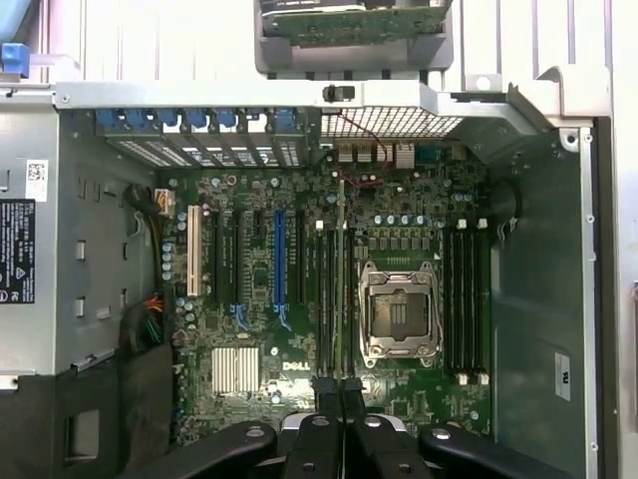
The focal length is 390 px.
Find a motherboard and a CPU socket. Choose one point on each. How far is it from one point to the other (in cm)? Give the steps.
Motherboard: pixel (286, 237), depth ≈ 38.7 cm
CPU socket: pixel (400, 323), depth ≈ 38.3 cm
Difference in the image plane ≈ 14.0 cm
Depth difference = 38.7 - 38.3 = 0.4 cm
Total distance = √(difference in the image plane² + depth difference²) = √(14.0² + 0.4²) = 14.0 cm
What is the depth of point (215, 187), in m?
0.388
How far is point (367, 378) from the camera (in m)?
0.382
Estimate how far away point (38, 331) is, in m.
0.238
